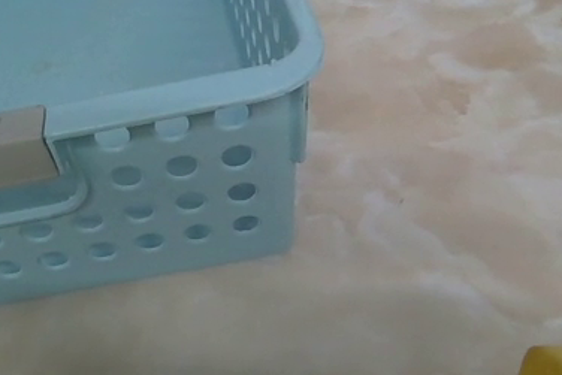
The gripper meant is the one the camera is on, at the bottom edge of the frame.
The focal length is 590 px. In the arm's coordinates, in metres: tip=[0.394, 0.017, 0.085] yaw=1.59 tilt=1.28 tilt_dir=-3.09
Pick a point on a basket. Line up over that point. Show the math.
Basket: pixel (30, 78)
Where the gripper would land: below the picture
Offset right in the picture ≈ -0.098 m
Offset up in the picture ≈ 0.184 m
Picture right, in the arm's axes = (cos(yaw), sin(yaw)) = (cos(1.59), sin(1.59)) = (-0.019, 1.000)
Picture up, in the arm's axes = (-sin(yaw), cos(yaw)) = (-1.000, -0.019)
Move = offset right · picture right + offset up · picture up = -0.098 · (-0.019, 1.000) + 0.184 · (-1.000, -0.019) = (-0.182, -0.101) m
Goal = tip + move = (0.394, 0.017) + (-0.182, -0.101) = (0.212, -0.084) m
Length of the move = √((-0.182)² + (-0.101)²) = 0.208 m
Lined up to begin with (within 0.02 m)? 0.208 ≥ 0.02, so no
